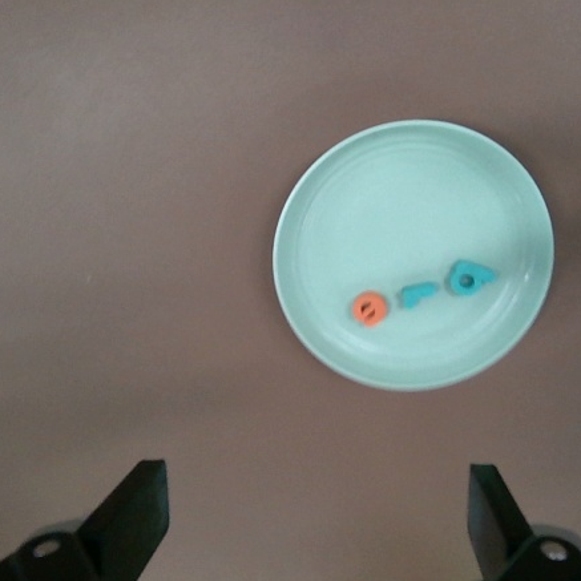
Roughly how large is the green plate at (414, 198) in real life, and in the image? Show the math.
True size ≈ 19.9 cm
Edge pixels: (314, 354), (511, 156)
Size in pixels = √((511 - 314)² + (354 - 156)²) = 279 px
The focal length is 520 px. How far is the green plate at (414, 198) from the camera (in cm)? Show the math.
Depth = focal length · true size / size in pixels = 520 · 19.9 / 279 = 37.1 cm
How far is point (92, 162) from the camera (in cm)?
36.8
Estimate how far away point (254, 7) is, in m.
0.33
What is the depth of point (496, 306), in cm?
39.1
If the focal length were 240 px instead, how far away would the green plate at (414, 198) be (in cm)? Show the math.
Depth = focal length · true size / size in pixels = 240 · 19.9 / 279 = 17.1 cm
